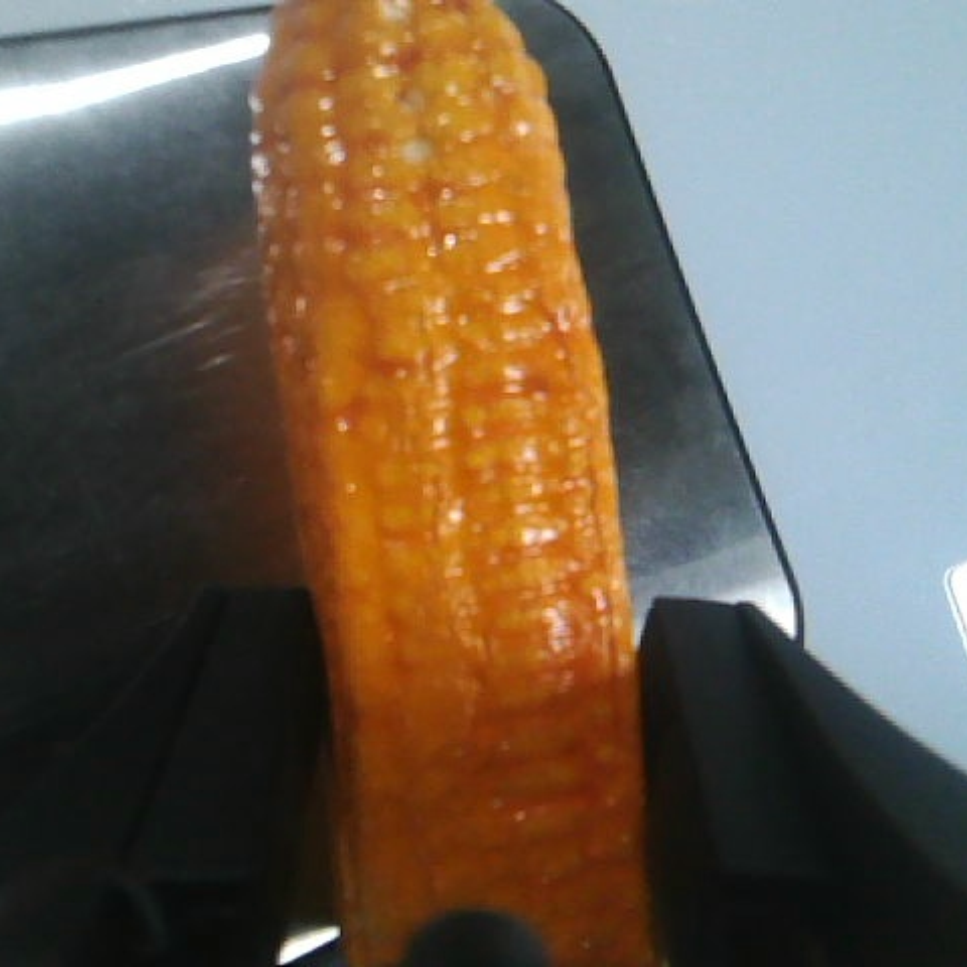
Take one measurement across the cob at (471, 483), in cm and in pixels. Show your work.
Actual span ≈ 3.3 cm
Opposite edges: (299, 504), (613, 466)
Apparent span = √((613 - 299)² + (504 - 466)²) = 316 px
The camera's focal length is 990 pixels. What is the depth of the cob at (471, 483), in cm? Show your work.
Depth = focal length · actual span / apparent span = 990 · 3.3 / 316 = 10.3 cm
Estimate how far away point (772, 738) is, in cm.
9.2
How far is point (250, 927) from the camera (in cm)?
7.6
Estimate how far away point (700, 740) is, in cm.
9.1
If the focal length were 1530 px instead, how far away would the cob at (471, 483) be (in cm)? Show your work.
Depth = focal length · actual span / apparent span = 1530 · 3.3 / 316 = 16.0 cm
